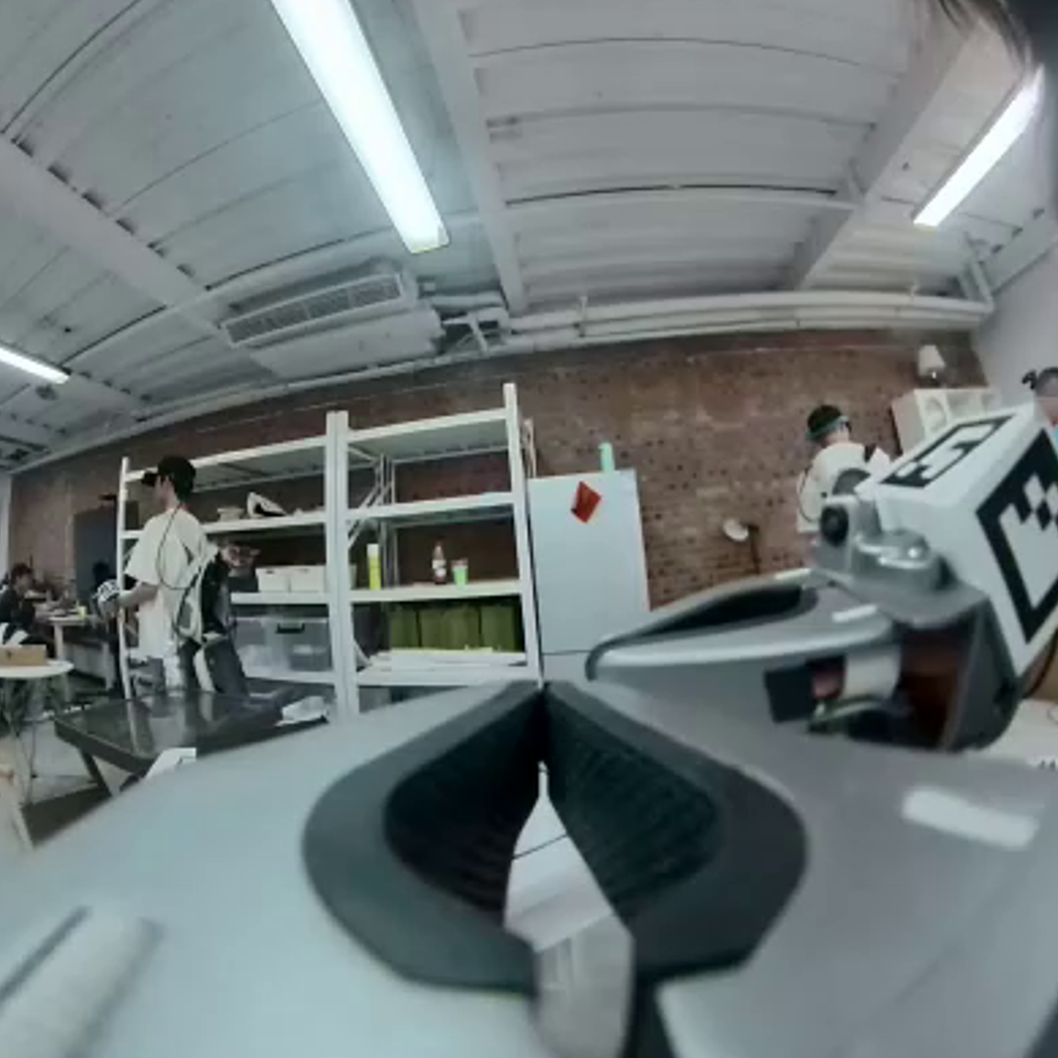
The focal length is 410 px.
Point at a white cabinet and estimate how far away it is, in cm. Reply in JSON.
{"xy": [583, 561], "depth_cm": 193.5}
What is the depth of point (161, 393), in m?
3.23
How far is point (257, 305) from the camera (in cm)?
239.3
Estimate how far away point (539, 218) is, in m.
2.03
